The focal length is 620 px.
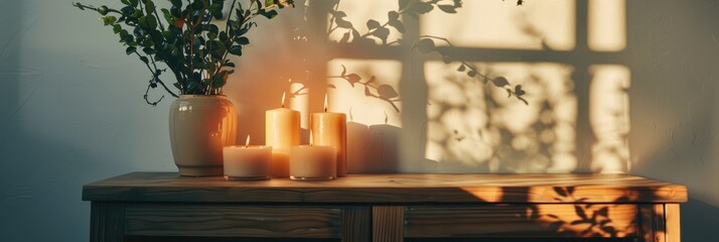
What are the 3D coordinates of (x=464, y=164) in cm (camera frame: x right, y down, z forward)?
(27, 11, 160)

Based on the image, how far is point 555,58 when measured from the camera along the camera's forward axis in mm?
1614

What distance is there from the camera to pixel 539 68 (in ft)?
5.29

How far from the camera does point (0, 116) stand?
1594 millimetres

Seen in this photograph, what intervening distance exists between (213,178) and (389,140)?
0.47m

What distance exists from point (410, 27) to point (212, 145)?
0.59 m

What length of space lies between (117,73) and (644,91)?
1377 millimetres

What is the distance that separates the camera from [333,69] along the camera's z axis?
1603mm

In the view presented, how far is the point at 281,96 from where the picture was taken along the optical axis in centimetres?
161

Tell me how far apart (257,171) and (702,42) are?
3.97ft

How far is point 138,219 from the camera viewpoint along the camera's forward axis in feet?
4.06

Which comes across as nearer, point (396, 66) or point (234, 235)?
point (234, 235)

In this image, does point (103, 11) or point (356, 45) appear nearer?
point (103, 11)

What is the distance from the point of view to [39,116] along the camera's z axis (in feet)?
5.22

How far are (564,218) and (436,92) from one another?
1.62 feet

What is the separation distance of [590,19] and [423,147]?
555 mm

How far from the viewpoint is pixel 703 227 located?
5.33 feet

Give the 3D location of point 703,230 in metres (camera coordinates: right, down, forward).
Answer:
(0.91, 0.29, 1.62)

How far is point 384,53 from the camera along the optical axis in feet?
5.26

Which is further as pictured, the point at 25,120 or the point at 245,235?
the point at 25,120

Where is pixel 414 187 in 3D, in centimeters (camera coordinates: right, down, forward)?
(11, 13, 123)
